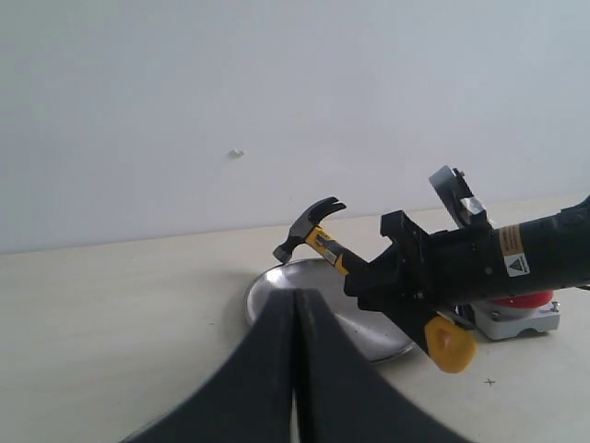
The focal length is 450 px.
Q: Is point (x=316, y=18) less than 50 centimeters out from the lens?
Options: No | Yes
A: No
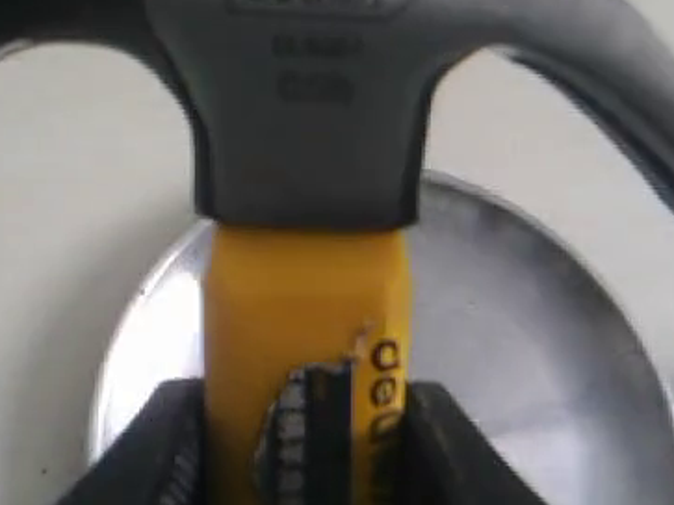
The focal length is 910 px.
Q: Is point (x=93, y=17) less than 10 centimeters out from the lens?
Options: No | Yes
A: Yes
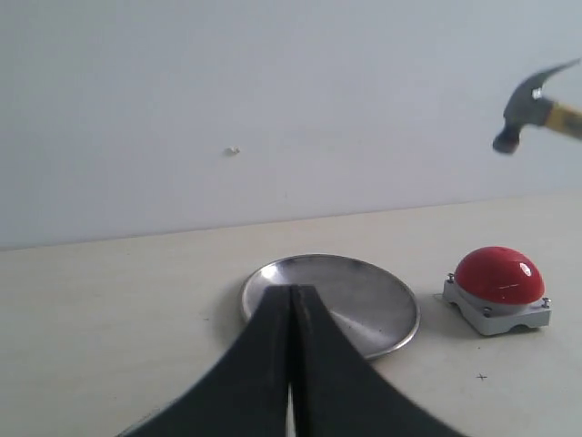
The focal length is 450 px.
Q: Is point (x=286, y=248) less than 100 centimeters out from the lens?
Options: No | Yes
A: Yes
